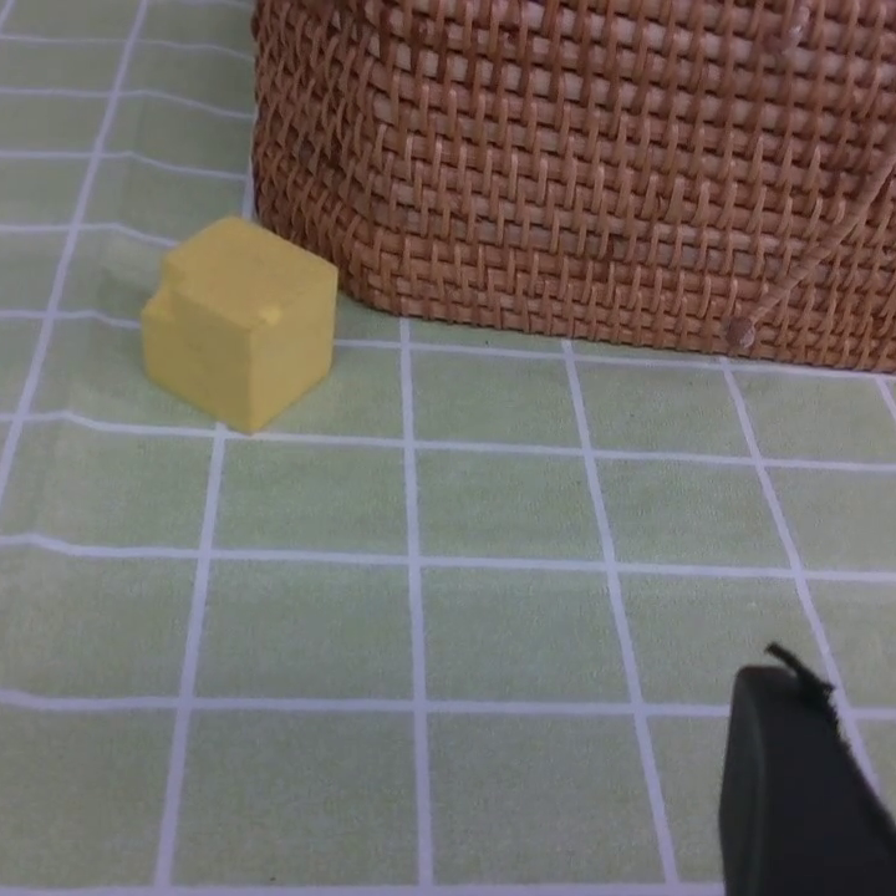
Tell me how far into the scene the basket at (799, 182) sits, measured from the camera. About 29.3 centimeters.
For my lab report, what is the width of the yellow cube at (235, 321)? About 4.9 centimeters.
